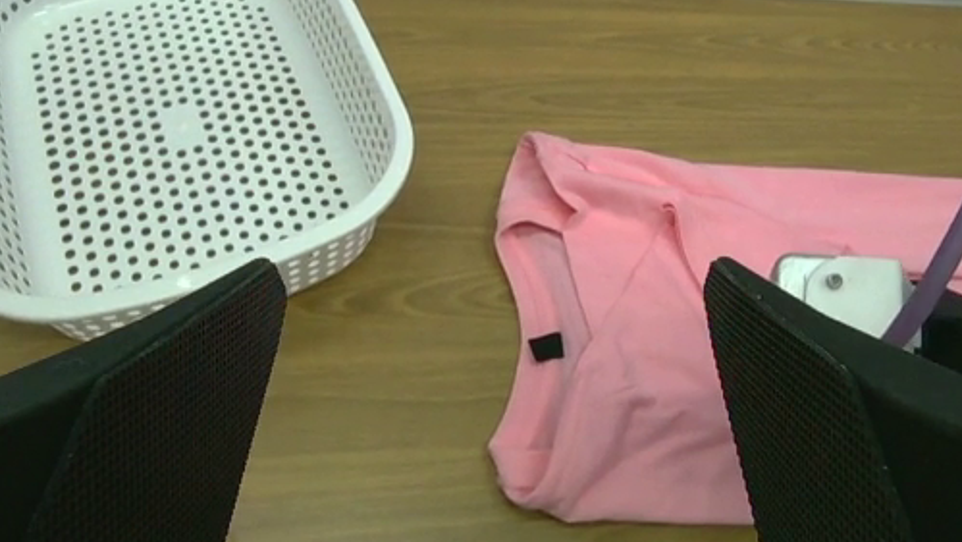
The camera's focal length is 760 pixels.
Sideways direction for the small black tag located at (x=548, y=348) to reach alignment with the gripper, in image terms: left.
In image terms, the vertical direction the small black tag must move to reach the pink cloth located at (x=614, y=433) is down.
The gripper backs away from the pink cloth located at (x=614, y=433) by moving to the left.
